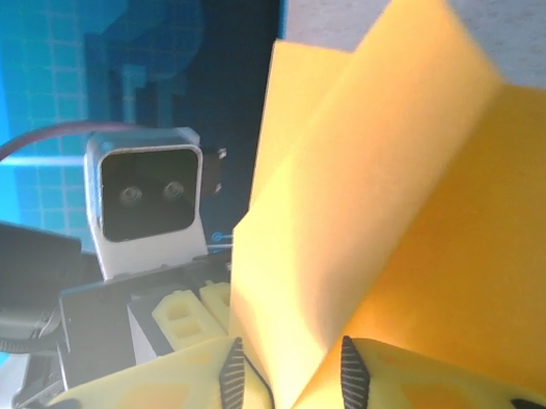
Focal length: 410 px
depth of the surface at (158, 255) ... 19 cm
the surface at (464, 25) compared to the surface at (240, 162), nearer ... The surface at (464, 25)
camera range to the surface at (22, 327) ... 22 cm
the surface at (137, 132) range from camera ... 17 cm
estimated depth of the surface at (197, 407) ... 6 cm
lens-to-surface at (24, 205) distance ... 64 cm
